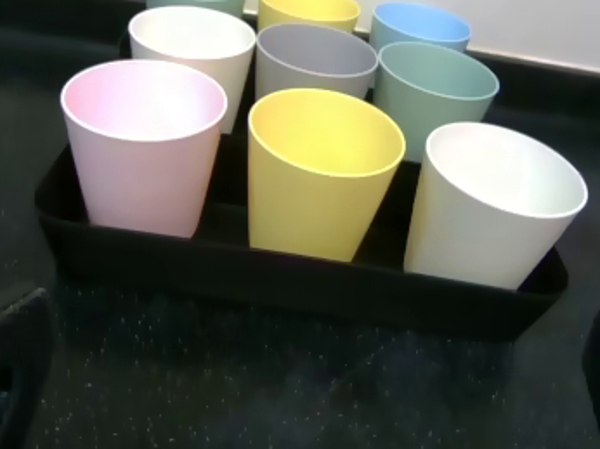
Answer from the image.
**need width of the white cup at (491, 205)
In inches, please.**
About 2.7 inches

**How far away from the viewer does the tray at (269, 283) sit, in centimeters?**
About 28.1 centimeters

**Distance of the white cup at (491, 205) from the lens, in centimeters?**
About 24.6 centimeters

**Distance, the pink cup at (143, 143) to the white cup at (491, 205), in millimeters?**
About 156 millimeters

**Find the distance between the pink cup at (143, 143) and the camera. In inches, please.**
About 9.8 inches

